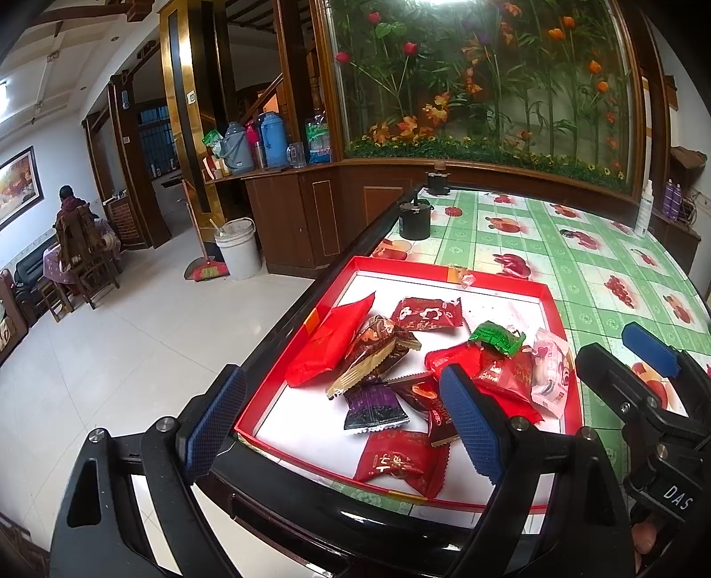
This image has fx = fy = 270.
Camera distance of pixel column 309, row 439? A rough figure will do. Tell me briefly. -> Estimated at 19 centimeters.
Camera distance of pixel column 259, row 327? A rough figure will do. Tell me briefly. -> Estimated at 151 centimeters.
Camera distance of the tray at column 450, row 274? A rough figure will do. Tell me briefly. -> Estimated at 32 centimeters.
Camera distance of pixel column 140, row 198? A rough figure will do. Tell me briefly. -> Estimated at 269 centimeters.
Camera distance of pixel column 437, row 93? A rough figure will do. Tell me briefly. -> Estimated at 106 centimeters.
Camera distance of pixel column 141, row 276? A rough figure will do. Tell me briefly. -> Estimated at 238 centimeters.
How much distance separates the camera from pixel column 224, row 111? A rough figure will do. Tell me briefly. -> Around 169 centimeters.
